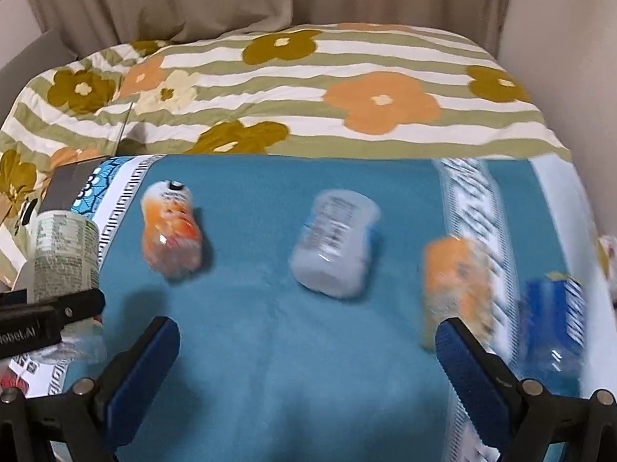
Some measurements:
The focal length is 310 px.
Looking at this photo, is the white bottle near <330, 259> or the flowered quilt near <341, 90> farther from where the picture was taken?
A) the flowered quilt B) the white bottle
A
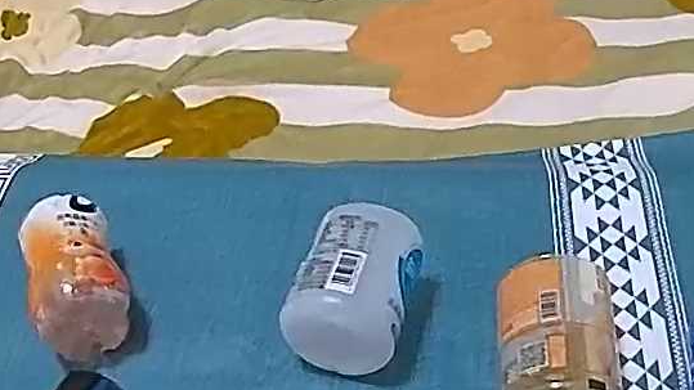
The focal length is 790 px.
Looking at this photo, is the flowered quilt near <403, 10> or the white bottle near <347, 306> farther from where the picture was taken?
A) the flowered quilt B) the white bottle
A
